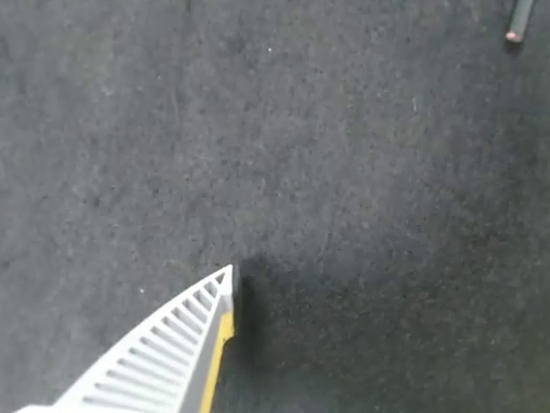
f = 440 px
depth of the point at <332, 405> The estimated depth of the point at <332, 405> from the camera is 12 cm.
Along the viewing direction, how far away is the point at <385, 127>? From where the picture was taken, the point at <385, 127> is about 12 cm away.
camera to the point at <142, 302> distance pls The range from the camera to the point at <142, 302> is 12 cm.
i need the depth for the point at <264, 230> The depth of the point at <264, 230> is 12 cm.
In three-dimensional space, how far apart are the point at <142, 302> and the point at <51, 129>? The straight-line distance between the point at <142, 302> and the point at <51, 129> is 6 cm.
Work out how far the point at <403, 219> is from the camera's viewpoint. The point at <403, 219> has a depth from the camera of 12 cm.
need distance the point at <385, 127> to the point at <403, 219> Going straight from the point at <385, 127> to the point at <403, 219> covers 3 cm.
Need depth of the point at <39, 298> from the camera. In this image, the depth of the point at <39, 298> is roughly 12 cm.
